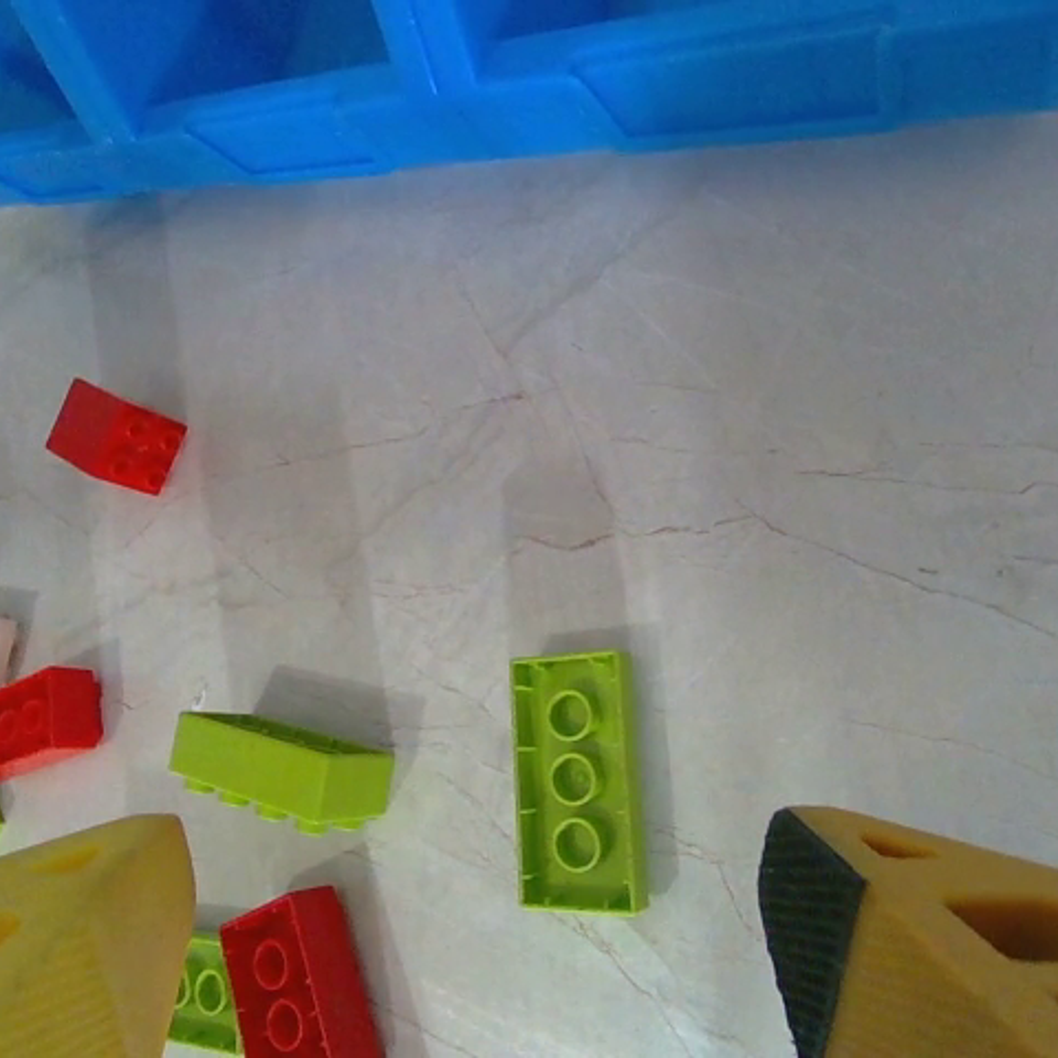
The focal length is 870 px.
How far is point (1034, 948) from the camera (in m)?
0.07
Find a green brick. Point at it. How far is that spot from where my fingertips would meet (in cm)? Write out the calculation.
Where the fingertips would meet: at (477, 858), depth ≈ 9.3 cm
Green brick: at (574, 726), depth ≈ 22.7 cm
Forward = object depth − fingertip depth = 22.7 − 9.3 = 13.4 cm
Right of the fingertips ≈ 2.8 cm
Down from the fingertips ≈ 1.6 cm
Distance = √(forward² + right² + down²) = √(13.4² + 2.8² + 1.6²) = 13.8 cm
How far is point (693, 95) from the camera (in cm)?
21.0
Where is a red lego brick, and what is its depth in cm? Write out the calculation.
Position in the image: (289, 953)
Edges: (236, 999), (357, 969)
Span in the image = √((357 − 236)² + (999 − 969)²) = 125 px
Actual span ≈ 3.7 cm
Depth = focal length × actual span ÷ span in the image = 870 × 3.7 ÷ 125 = 25.8 cm
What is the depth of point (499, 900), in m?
0.24
